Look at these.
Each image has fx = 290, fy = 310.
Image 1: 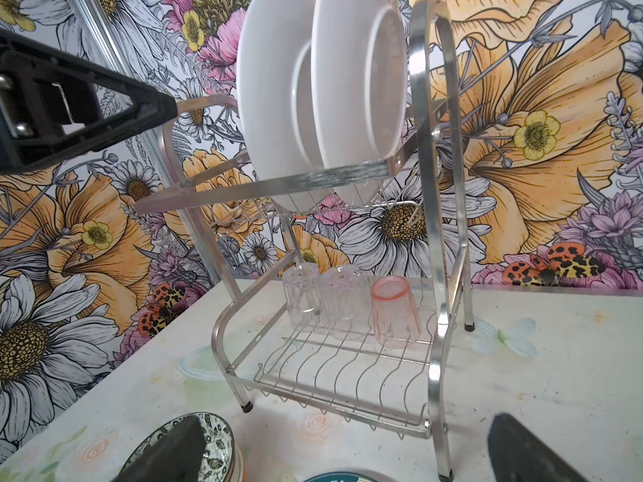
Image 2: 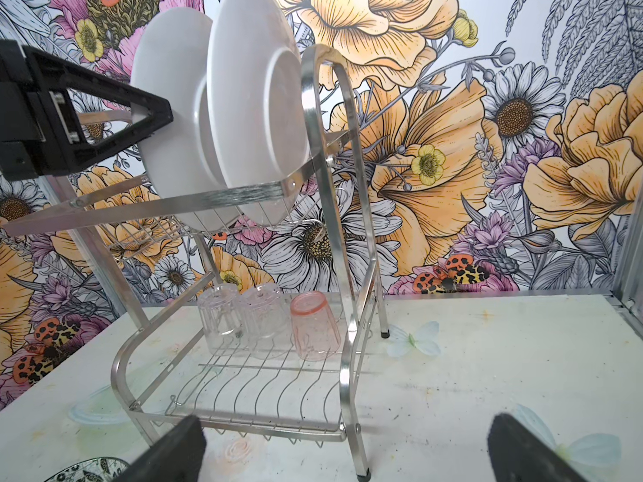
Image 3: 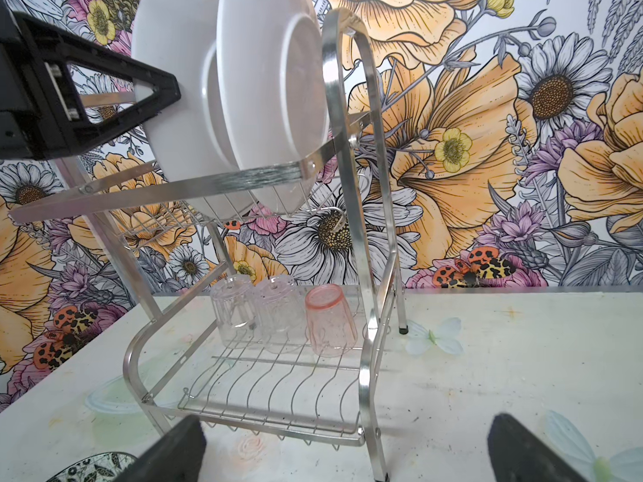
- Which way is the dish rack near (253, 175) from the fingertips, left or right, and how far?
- 2.2 inches to the left.
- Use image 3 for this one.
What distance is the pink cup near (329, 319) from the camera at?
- 15.8 inches.
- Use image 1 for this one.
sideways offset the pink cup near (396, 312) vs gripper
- 2.9 inches to the right.
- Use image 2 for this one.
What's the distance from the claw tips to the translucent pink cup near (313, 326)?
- 13.1 inches.
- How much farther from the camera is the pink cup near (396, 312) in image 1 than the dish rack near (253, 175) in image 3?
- 8.9 inches.
